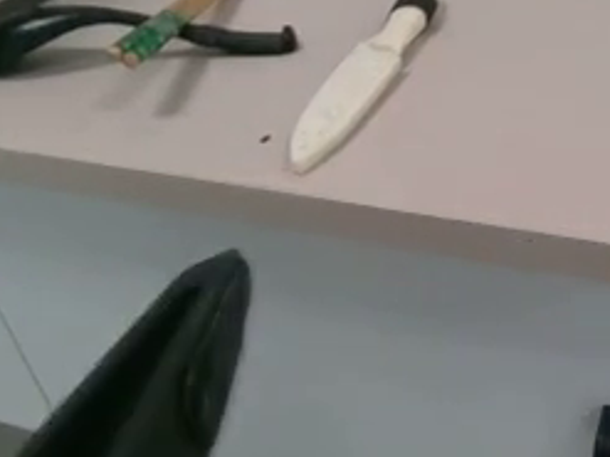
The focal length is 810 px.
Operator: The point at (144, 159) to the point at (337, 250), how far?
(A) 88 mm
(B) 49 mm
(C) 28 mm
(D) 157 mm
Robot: A
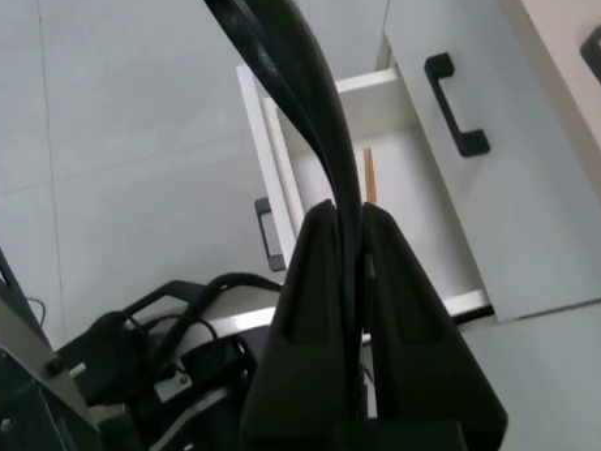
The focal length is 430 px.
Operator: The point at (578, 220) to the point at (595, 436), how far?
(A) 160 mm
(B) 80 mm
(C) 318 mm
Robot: A
